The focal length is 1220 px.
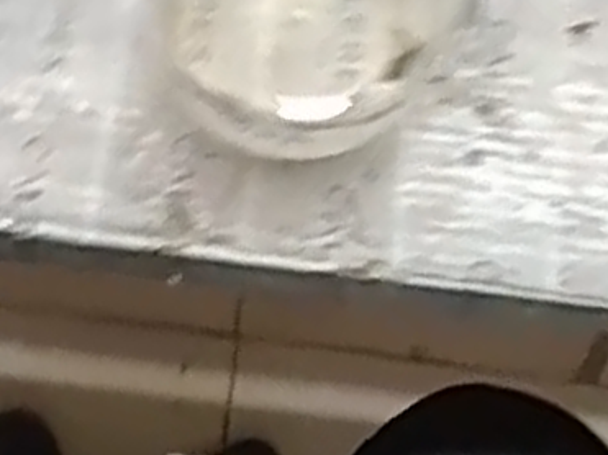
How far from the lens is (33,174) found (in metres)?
0.446

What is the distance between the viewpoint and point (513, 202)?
0.461 meters

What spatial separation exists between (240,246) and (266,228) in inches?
0.46

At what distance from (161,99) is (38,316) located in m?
0.815

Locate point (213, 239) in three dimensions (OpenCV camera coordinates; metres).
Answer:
(-0.033, 0.004, 0.449)

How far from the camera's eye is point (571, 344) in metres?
1.309

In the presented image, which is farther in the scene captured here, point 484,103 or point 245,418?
point 245,418

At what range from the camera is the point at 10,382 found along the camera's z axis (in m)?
1.236

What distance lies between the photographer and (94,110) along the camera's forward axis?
452 millimetres

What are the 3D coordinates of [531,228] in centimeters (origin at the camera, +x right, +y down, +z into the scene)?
(8.3, 0.0, 45.8)

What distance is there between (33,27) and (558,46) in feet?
0.663

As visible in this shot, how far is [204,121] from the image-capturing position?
0.451 m

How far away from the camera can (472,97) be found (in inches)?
18.42

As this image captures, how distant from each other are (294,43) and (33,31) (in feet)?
0.328

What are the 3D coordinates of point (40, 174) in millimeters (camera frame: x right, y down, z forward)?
(-98, -20, 447)

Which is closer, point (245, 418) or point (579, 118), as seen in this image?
point (579, 118)

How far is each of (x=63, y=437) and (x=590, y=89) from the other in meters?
0.901

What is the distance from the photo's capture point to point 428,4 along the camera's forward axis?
1.493 ft

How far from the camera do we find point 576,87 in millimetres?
472

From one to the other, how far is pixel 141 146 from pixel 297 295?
2.745 ft
